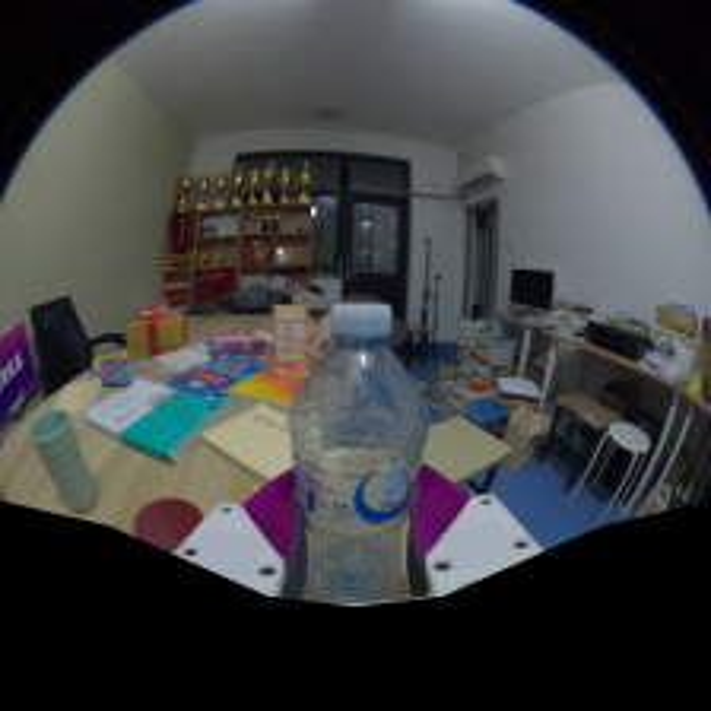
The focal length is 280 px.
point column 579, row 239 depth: 151 centimeters
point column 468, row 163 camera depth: 302 centimeters
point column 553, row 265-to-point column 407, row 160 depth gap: 127 centimeters
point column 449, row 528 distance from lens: 8 centimeters
